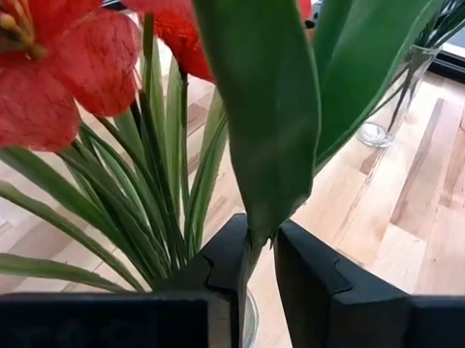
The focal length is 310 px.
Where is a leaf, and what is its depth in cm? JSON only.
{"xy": [256, 44], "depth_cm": 5.8}
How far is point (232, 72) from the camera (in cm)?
6.1
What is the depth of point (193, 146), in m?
0.403
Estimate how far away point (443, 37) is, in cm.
34.6
